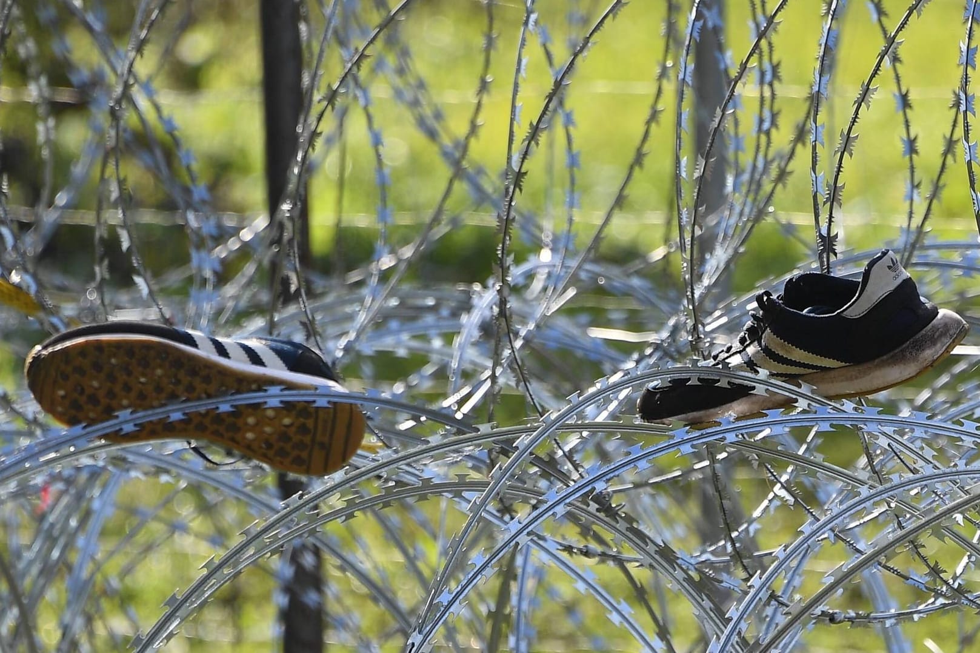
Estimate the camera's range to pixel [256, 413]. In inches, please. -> 57.7 in
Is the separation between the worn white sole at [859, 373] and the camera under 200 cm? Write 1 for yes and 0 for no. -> 1
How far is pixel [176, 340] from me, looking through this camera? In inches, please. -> 58.4 in
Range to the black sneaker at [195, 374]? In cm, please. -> 146.3 cm
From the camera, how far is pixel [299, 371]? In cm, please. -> 151.1 cm
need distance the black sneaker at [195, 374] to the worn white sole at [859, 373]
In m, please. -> 0.525 m
